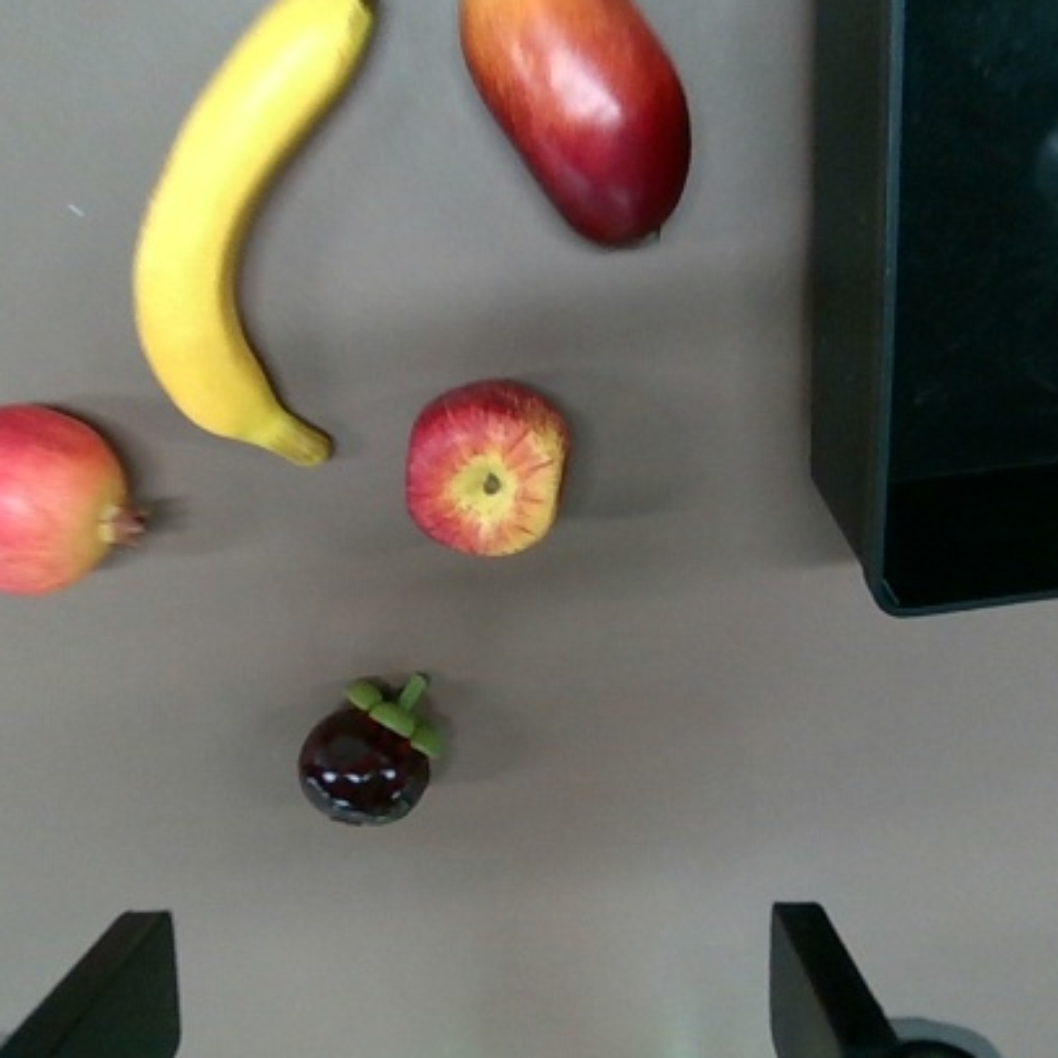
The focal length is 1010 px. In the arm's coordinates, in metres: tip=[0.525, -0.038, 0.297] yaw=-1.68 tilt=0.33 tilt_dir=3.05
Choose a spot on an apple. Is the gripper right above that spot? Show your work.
Apple: at (487, 445)
Spot straight below the gripper: (510, 451)
Offset right in the picture ≈ -0.008 m
Offset up in the picture ≈ 0.002 m
Picture right, in the arm's axes = (cos(yaw), sin(yaw)) = (cos(-1.68), sin(-1.68)) = (-0.109, -0.994)
Picture up, in the arm's axes = (-sin(yaw), cos(yaw)) = (0.994, -0.109)
Move = offset right · picture right + offset up · picture up = -0.008 · (-0.109, -0.994) + 0.002 · (0.994, -0.109) = (0.003, 0.008) m
Target = tip + move = (0.525, -0.038) + (0.003, 0.008) = (0.528, -0.030) m
Distance to move = √(0.003² + 0.008²) = 0.009 m
Lined up (within 0.02 m)? 0.009 < 0.02, so yes
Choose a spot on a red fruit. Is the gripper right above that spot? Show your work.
Red fruit: at (19, 492)
Spot straight below the gripper: (510, 451)
Offset right in the picture ≈ -0.192 m
Offset up in the picture ≈ -0.011 m
Picture right, in the arm's axes = (cos(yaw), sin(yaw)) = (cos(-1.68), sin(-1.68)) = (-0.109, -0.994)
Picture up, in the arm's axes = (-sin(yaw), cos(yaw)) = (0.994, -0.109)
Move = offset right · picture right + offset up · picture up = -0.192 · (-0.109, -0.994) + (-0.011) · (0.994, -0.109) = (0.010, 0.192) m
Target = tip + move = (0.525, -0.038) + (0.010, 0.192) = (0.535, 0.154) m
Distance to move = √(0.010² + 0.192²) = 0.192 m
Lined up (within 0.02 m)? 0.192 ≥ 0.02, so no
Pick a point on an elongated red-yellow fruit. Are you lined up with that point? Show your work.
Elongated red-yellow fruit: at (573, 71)
Spot straight below the gripper: (510, 451)
Offset right in the picture ≈ 0.026 m
Offset up in the picture ≈ 0.134 m
Picture right, in the arm's axes = (cos(yaw), sin(yaw)) = (cos(-1.68), sin(-1.68)) = (-0.109, -0.994)
Picture up, in the arm's axes = (-sin(yaw), cos(yaw)) = (0.994, -0.109)
Move = offset right · picture right + offset up · picture up = 0.026 · (-0.109, -0.994) + 0.134 · (0.994, -0.109) = (0.130, -0.040) m
Target = tip + move = (0.525, -0.038) + (0.130, -0.040) = (0.655, -0.078) m
Distance to move = √(0.130² + (-0.040)²) = 0.136 m
Lined up (within 0.02 m)? 0.136 ≥ 0.02, so no
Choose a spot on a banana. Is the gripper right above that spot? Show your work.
Banana: at (295, 58)
Spot straight below the gripper: (510, 451)
Offset right in the picture ≈ -0.073 m
Offset up in the picture ≈ 0.140 m
Picture right, in the arm's axes = (cos(yaw), sin(yaw)) = (cos(-1.68), sin(-1.68)) = (-0.109, -0.994)
Picture up, in the arm's axes = (-sin(yaw), cos(yaw)) = (0.994, -0.109)
Move = offset right · picture right + offset up · picture up = -0.073 · (-0.109, -0.994) + 0.140 · (0.994, -0.109) = (0.147, 0.057) m
Target = tip + move = (0.525, -0.038) + (0.147, 0.057) = (0.672, 0.019) m
Distance to move = √(0.147² + 0.057²) = 0.158 m
Lined up (within 0.02 m)? 0.158 ≥ 0.02, so no
